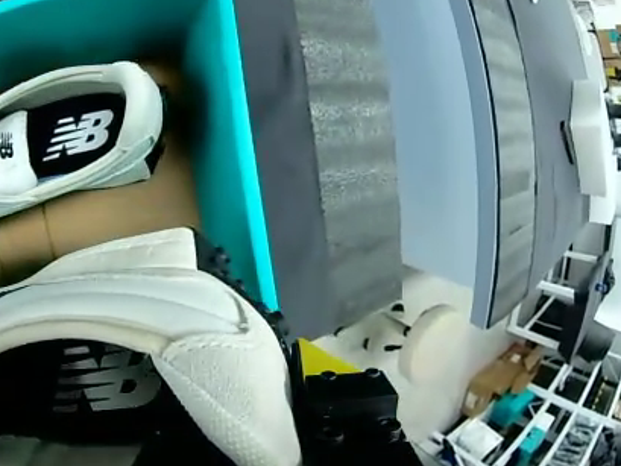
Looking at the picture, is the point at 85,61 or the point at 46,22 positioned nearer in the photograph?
the point at 46,22

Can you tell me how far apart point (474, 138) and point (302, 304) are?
19.42 inches

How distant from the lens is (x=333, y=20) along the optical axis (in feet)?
1.050

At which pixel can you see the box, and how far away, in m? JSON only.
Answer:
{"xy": [245, 164], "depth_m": 0.158}

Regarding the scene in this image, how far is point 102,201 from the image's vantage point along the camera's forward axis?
0.232 m

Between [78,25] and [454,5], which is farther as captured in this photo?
[454,5]

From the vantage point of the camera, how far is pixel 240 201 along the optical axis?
0.551 feet

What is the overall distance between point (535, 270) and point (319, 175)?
0.782 meters

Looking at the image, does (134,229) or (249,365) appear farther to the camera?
(134,229)

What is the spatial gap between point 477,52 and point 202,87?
577mm

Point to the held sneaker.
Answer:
(97, 348)

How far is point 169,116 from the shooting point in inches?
9.79

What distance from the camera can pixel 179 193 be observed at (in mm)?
267

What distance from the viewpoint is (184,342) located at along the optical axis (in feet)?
0.211

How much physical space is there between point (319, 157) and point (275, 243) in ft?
0.343

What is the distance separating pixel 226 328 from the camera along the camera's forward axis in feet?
0.242

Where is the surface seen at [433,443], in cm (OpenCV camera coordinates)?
(106.6, 175.1, 211.1)

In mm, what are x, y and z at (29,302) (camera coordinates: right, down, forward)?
(-78, 21, 63)

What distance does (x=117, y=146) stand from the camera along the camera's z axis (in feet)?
0.499
